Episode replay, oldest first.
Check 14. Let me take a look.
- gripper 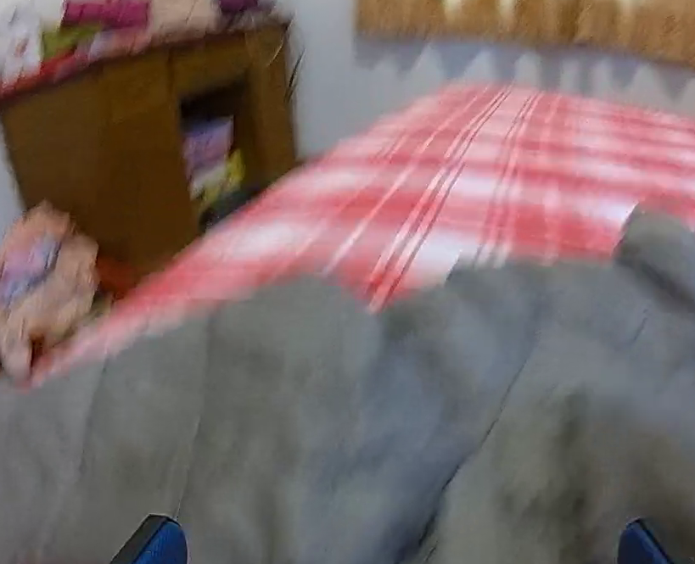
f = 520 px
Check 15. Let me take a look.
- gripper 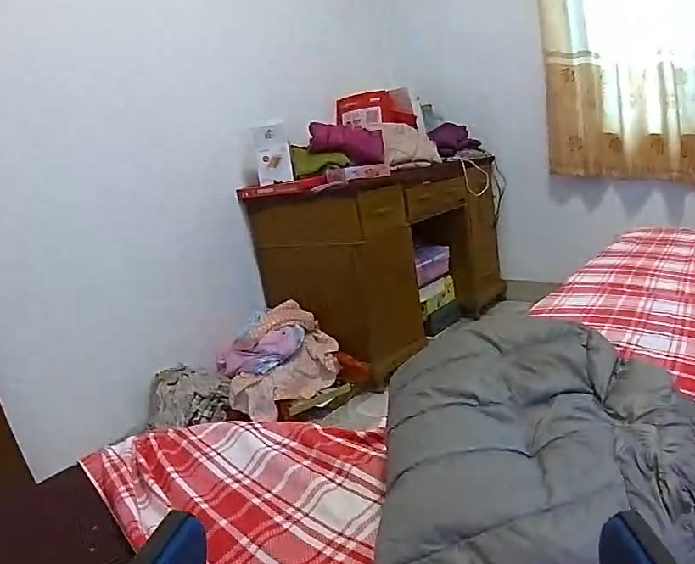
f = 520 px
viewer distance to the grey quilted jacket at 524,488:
0.3 m
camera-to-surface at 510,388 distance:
0.4 m
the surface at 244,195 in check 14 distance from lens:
2.1 m
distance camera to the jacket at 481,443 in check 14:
0.2 m
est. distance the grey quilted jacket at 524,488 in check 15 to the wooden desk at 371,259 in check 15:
1.6 m
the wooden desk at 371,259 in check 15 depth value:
1.9 m
